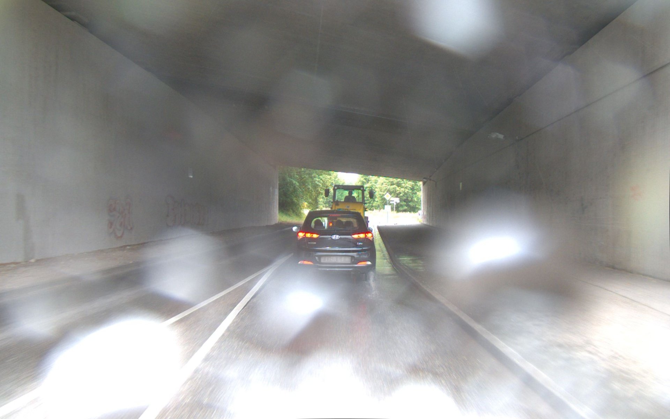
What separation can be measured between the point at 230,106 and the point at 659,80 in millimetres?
21748

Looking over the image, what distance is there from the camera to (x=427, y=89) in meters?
23.3

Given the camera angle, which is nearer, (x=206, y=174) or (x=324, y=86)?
(x=324, y=86)

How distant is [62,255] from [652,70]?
1486 cm

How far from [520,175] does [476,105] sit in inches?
211

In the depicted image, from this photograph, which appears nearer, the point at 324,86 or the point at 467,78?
the point at 467,78

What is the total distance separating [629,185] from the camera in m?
12.5

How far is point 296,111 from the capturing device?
102 ft

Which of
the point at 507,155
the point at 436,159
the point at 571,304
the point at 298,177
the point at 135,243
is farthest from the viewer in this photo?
the point at 298,177

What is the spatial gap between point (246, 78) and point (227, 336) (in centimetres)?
1787

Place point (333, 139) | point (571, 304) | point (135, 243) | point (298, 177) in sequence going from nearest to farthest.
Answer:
point (571, 304) → point (135, 243) → point (333, 139) → point (298, 177)

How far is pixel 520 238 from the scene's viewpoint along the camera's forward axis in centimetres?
2135

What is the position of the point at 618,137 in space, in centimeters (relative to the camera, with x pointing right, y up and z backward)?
(643, 151, -1302)

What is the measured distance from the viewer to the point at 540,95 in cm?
1900

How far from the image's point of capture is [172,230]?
2366cm

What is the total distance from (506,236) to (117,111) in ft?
51.6

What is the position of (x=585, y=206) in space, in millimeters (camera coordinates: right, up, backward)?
(6524, -20, -14980)

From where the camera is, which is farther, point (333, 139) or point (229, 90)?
point (333, 139)

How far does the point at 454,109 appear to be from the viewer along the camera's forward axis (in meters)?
27.0

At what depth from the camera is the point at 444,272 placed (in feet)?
40.4

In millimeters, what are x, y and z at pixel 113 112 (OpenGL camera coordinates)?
(-7333, 2863, -18185)

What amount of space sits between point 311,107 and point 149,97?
10627 mm

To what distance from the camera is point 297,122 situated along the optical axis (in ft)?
106
